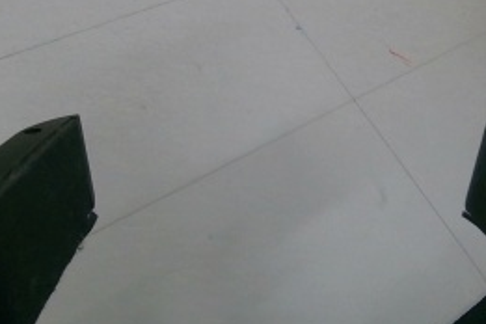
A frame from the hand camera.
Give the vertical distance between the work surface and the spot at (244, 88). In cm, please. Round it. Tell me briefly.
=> Its height is 0 centimeters.
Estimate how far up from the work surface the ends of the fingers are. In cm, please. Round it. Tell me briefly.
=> The drop is 7 centimeters.
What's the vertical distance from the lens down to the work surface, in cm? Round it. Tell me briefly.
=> It's 17 centimeters up.
